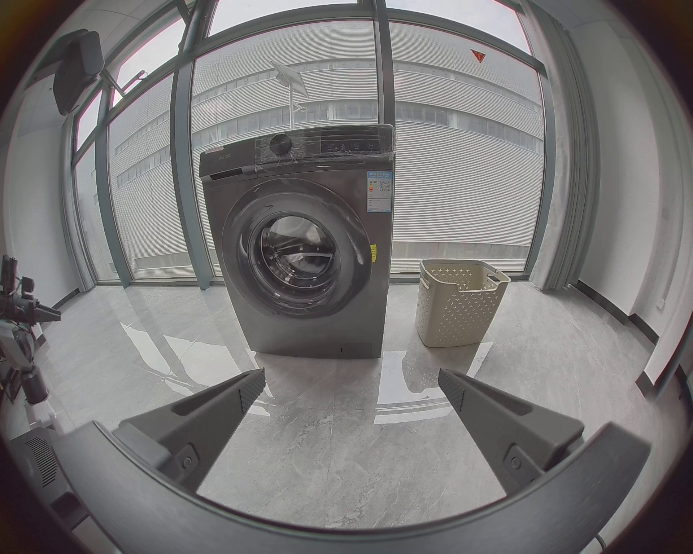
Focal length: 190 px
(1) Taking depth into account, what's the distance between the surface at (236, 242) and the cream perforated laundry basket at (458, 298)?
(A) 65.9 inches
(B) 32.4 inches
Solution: B
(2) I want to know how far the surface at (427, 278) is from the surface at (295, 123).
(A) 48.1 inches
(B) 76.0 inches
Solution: A
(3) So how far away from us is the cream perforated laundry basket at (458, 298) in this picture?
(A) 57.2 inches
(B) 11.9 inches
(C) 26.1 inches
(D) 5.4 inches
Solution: C
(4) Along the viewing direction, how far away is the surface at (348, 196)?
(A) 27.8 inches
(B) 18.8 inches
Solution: B
